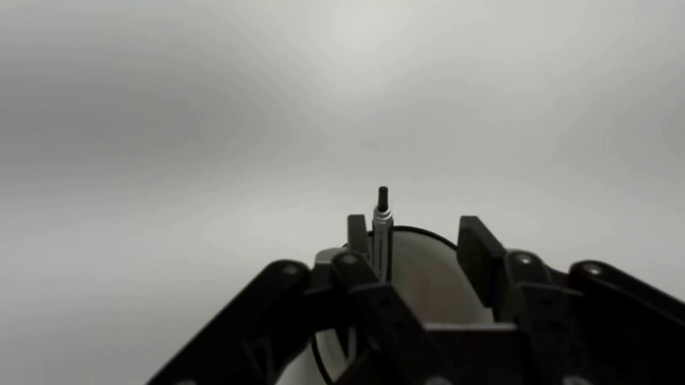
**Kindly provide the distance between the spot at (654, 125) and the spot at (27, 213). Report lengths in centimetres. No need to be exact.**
55

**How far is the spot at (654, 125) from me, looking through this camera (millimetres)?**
395

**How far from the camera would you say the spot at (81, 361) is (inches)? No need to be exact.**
9

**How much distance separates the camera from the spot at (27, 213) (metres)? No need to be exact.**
0.26

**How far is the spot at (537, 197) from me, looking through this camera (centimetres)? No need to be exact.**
34

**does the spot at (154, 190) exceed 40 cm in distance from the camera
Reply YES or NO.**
NO

